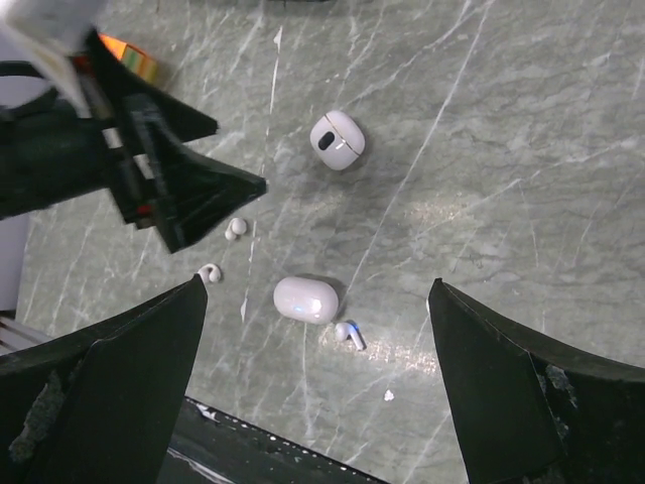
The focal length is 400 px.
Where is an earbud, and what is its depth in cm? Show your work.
Pixel: (346, 330)
Opposite edges: (334, 327), (362, 339)
Size in the image = sqrt((362 - 334)^2 + (339 - 327)^2) = 30 px
Physical size: about 2.7 cm
Distance from the camera = focal length * physical size / size in the image = 400 * 2.7 / 30 = 36.0 cm
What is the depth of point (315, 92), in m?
0.405
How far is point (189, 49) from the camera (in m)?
0.507
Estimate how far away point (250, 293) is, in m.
0.426
